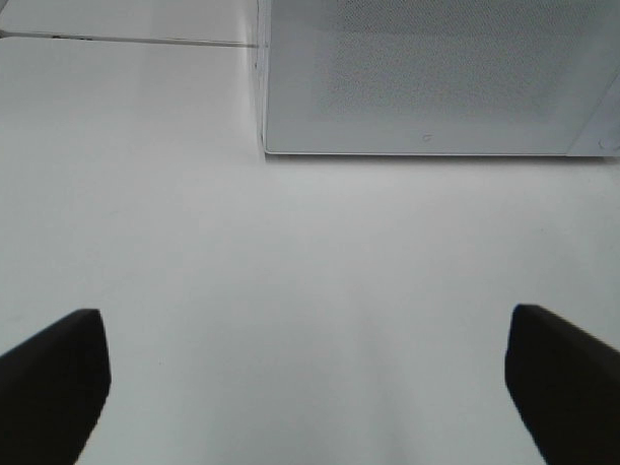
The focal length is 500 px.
The nearer to the camera, of the spot at (169, 321) and the spot at (21, 120), is the spot at (169, 321).
As far as I can tell, the spot at (454, 149) is 0.514m from the camera.
The estimated depth of the spot at (11, 103) from the camera is 0.546m.
The distance between the camera and the spot at (402, 144) comes out to 0.504m.
Comparing how far the spot at (477, 40) and the spot at (146, 24) are from the camera, the nearer is the spot at (477, 40).
Measured in 3D, the distance from the spot at (146, 24) to the spot at (21, 120) is 0.228m.
From the spot at (169, 321) to the spot at (402, 144) it is 0.279m.
The Euclidean distance from the spot at (454, 149) to the spot at (477, 40) measures 0.123m.
